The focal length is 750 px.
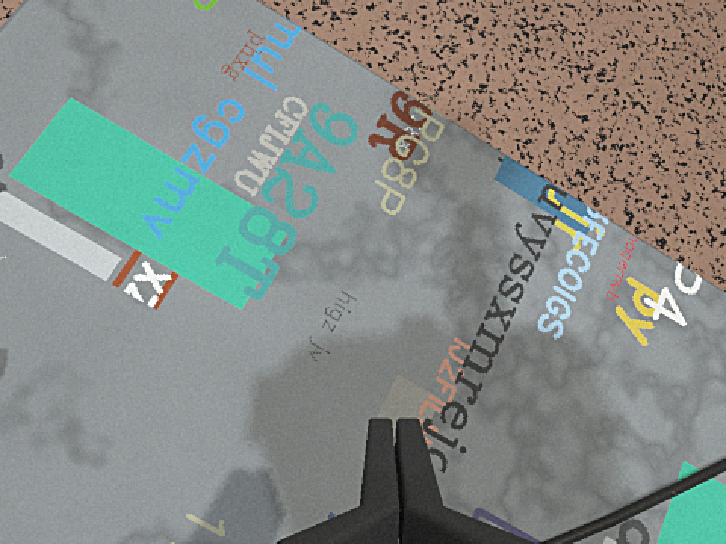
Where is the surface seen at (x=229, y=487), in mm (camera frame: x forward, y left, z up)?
(205, 36, -59)

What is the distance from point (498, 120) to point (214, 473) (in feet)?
2.972

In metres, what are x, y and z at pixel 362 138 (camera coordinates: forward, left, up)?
(0.244, 0.000, 0.043)

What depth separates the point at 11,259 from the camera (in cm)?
20.5

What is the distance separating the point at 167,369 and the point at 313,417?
1.71 inches

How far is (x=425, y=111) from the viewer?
0.832ft

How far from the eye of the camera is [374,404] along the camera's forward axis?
0.728 feet

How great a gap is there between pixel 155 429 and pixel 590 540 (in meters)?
0.134

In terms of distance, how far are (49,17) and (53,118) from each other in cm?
3.3

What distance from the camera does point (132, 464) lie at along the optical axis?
7.86 inches

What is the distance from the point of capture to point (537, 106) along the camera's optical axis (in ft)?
3.493

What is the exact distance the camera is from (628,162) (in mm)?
1082

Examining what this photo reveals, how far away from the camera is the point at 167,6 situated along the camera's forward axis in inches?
9.38

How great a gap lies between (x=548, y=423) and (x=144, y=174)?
14.5 cm

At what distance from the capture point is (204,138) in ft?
0.754

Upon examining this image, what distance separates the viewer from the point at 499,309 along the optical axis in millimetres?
241

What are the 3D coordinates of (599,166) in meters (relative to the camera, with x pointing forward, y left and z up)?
(1.066, -0.335, 0.149)

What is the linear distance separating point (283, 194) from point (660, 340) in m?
0.135
